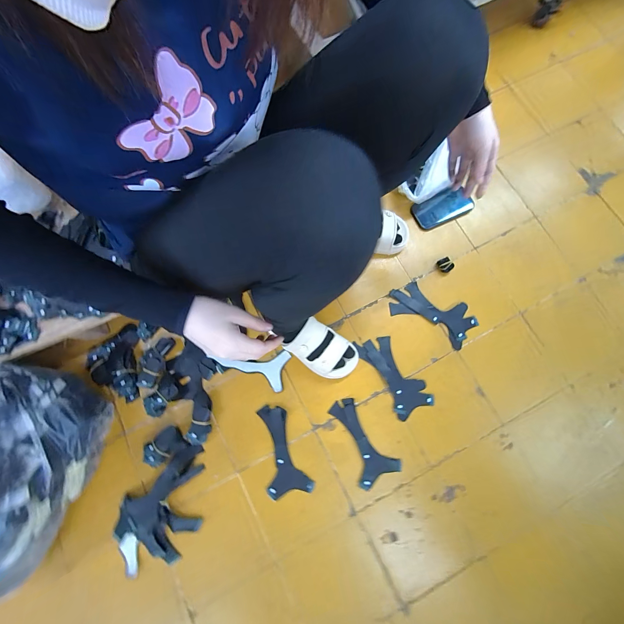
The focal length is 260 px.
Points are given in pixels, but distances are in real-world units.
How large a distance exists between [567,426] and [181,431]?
90.5cm

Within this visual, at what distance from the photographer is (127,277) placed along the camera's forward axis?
0.31 m

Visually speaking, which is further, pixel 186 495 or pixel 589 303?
pixel 589 303

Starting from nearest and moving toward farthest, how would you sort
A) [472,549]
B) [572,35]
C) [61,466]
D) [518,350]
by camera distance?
1. [61,466]
2. [472,549]
3. [518,350]
4. [572,35]

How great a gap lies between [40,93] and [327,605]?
2.810 ft

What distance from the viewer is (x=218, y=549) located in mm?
574

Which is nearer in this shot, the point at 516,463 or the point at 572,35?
the point at 516,463

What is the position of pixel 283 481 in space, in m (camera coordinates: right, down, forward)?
(-0.064, 0.382, 0.593)

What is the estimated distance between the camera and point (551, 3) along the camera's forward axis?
751mm

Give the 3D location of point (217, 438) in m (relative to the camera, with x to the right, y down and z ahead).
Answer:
(-0.219, 0.292, 0.610)

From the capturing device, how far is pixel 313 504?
58.6 centimetres

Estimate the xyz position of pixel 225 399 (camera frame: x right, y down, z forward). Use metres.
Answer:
(-0.207, 0.210, 0.631)

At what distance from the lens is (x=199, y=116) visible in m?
0.21

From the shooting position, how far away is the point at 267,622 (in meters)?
0.55

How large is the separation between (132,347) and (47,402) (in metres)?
0.18

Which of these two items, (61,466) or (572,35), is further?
(572,35)

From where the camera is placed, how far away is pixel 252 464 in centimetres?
60.0

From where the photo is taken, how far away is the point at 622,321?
24.97 inches

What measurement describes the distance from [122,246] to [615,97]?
135.8cm

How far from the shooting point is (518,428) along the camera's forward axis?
24.14 inches

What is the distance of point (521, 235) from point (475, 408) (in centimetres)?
46.7

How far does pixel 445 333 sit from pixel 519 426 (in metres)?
0.27

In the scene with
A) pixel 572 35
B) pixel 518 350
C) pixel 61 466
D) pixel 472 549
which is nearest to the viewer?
pixel 61 466
